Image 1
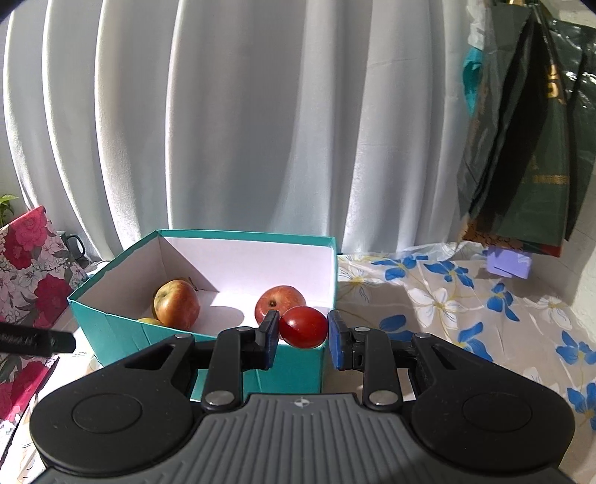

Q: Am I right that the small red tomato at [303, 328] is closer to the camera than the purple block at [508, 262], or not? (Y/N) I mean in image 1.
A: Y
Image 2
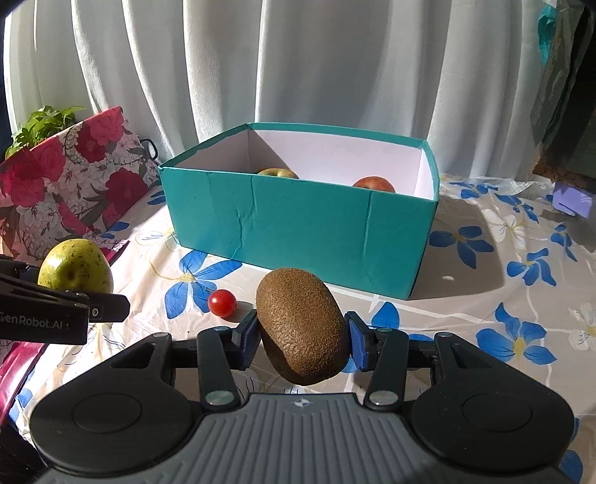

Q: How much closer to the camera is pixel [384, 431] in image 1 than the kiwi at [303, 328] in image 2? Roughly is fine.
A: 68 mm
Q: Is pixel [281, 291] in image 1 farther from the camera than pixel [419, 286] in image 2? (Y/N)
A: Y
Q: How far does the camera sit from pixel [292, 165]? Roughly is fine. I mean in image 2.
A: Around 441 mm
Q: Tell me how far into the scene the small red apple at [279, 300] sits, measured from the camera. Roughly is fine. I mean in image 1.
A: Around 338 mm
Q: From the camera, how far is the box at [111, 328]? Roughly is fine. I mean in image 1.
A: Around 221 mm
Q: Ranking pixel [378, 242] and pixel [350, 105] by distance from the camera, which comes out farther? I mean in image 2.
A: Pixel [350, 105]
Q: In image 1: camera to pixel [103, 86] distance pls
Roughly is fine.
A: Around 331 mm
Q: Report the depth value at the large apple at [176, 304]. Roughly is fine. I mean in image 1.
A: Around 321 mm
